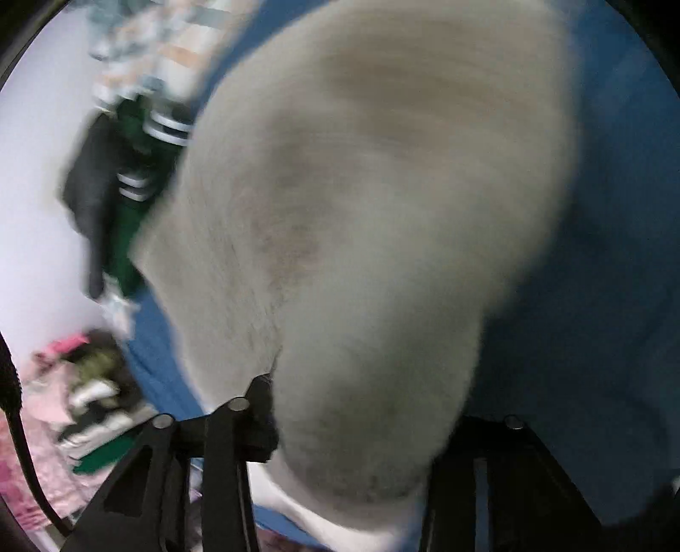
Checking: how far is pixel 134,184 from my camera right now, in metres? Number only.
0.302
Which is nearer to us in this shot, pixel 200,86 or pixel 476,384?
pixel 476,384
Looking at this photo, is pixel 451,158 or pixel 161,173 farther from where the picture was taken?
pixel 161,173
What distance separates pixel 539,395 from the camera, in metres? Number only.
0.124
Please tell me the depth of pixel 538,338 as seen from the camera. Give it in metres. Number only.
0.121
distance pixel 451,158 and pixel 134,184
Give it in metres. Number only.
0.450
I need the actual distance from pixel 200,86 to pixel 538,338, not the on-screen one. Give it in metres. Number only.
0.428
What is the distance between pixel 161,173 and pixel 539,395, measured point to point, in metres? Number only.
0.516
